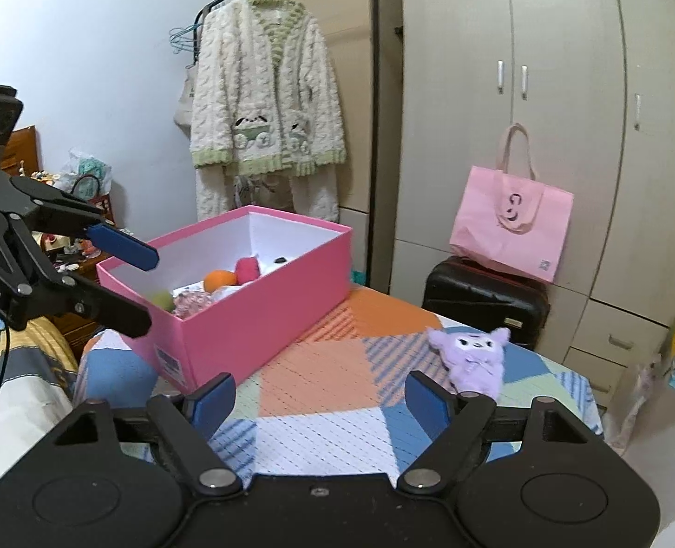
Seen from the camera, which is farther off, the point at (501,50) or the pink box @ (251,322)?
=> the point at (501,50)
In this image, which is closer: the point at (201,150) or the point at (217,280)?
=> the point at (217,280)
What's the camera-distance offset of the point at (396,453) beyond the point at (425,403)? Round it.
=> 17 cm
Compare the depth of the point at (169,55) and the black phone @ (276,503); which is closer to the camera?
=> not found
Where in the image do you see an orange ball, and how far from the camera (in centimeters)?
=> (219,280), 46 cm
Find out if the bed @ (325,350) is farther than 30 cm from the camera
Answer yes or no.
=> yes
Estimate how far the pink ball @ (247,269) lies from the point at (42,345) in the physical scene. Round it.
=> 82 cm
